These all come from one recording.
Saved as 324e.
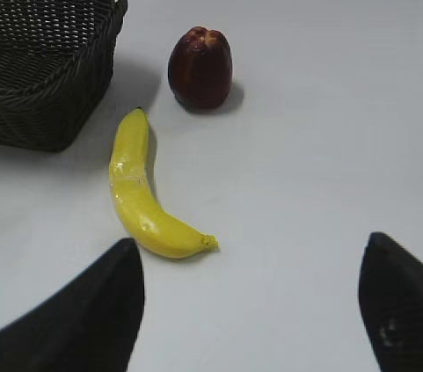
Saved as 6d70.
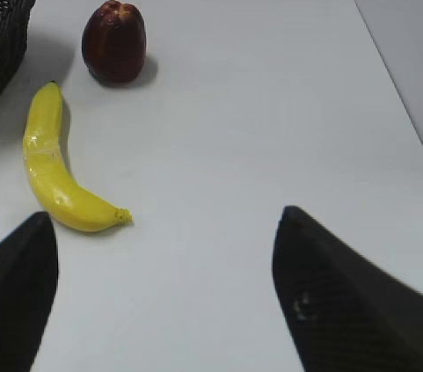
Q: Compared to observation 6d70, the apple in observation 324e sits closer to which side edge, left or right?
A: Right
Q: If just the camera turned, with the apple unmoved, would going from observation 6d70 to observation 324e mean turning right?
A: No
